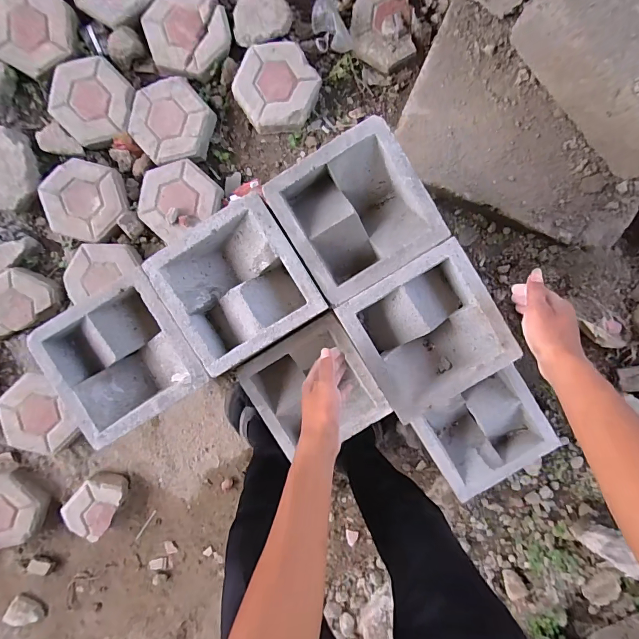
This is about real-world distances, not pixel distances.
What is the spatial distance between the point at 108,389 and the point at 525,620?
1180mm

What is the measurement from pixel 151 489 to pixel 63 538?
0.898ft

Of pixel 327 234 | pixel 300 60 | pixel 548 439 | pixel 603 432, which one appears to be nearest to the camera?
pixel 603 432

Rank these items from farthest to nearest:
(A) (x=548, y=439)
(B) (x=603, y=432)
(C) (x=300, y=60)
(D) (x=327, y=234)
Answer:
(C) (x=300, y=60)
(A) (x=548, y=439)
(D) (x=327, y=234)
(B) (x=603, y=432)

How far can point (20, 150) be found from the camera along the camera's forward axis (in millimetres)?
1007

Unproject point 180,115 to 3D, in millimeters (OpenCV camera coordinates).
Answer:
(-355, -521, 987)

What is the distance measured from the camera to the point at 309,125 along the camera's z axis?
101.8cm

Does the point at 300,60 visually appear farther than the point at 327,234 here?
Yes

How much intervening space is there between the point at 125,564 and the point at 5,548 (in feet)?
1.025

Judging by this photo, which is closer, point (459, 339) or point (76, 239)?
point (459, 339)

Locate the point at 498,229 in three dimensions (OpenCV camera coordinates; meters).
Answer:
(0.457, -0.230, 0.990)

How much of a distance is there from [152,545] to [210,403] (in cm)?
44.5

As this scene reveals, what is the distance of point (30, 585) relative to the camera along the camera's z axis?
42.15 inches

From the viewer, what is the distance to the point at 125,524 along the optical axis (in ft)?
3.564

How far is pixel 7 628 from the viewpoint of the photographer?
1.074 meters

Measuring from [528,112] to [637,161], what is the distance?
0.250 m

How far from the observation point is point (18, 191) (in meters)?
1.013

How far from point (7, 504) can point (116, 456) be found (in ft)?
0.997

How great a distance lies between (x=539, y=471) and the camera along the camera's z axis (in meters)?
1.039

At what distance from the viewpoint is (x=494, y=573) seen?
3.462ft

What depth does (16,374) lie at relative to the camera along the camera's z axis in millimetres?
1030

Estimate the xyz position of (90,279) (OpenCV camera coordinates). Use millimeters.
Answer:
(-599, -103, 1013)

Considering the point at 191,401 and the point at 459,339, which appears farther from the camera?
the point at 191,401
